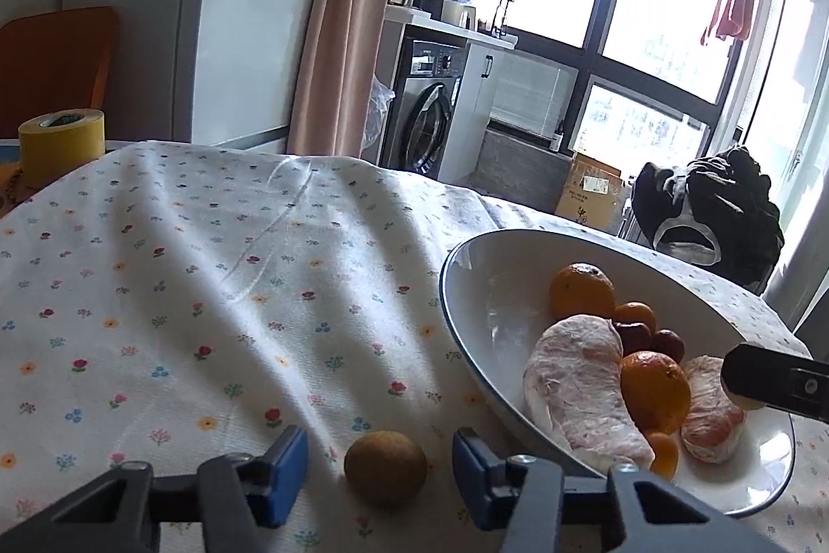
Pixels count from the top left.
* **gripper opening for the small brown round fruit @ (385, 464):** 2.7 cm.
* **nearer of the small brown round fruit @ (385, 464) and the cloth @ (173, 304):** The small brown round fruit.
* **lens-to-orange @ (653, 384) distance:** 18.0 cm.
